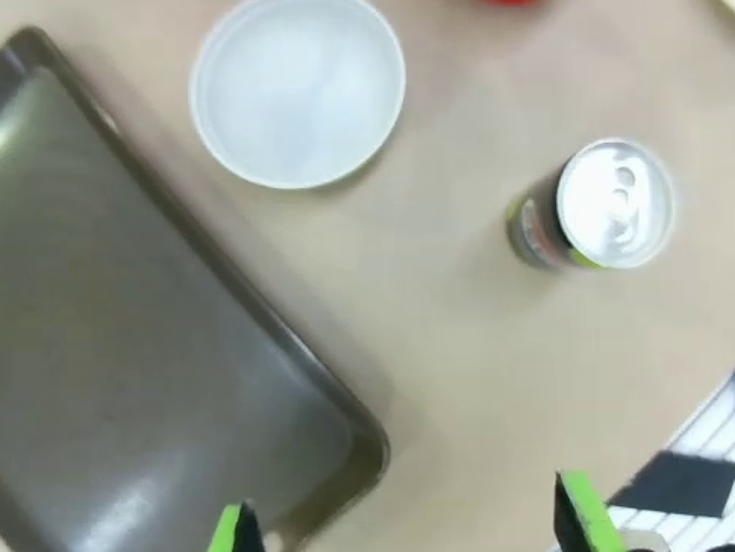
Q: Estimate how far from the lens pixel (709, 29) is.
(a) 43.6 inches
(b) 18.1 inches
(c) 28.1 inches
(d) 11.7 inches
A: d
Q: Depth reading at pixel (469, 357)?
(a) 7.3 inches
(b) 12.7 inches
A: b
Q: What's the depth of pixel (390, 332) in this frame?
(a) 12.8 inches
(b) 6.9 inches
A: a
Q: Give the 3D distance separating pixel (709, 29) and pixel (55, 270).
(a) 8.3 inches
(b) 18.3 inches
A: b
Q: What's the depth of pixel (55, 270) in this frame?
(a) 34.6 inches
(b) 24.6 inches
(c) 17.5 inches
(d) 12.4 inches
A: d
Q: What's the z-distance of pixel (329, 354) from the camera?
(a) 23.6 inches
(b) 12.7 inches
A: b
Q: i need the depth for pixel (102, 200)
(a) 12.5 inches
(b) 7.7 inches
(c) 4.8 inches
(d) 2.9 inches
A: a
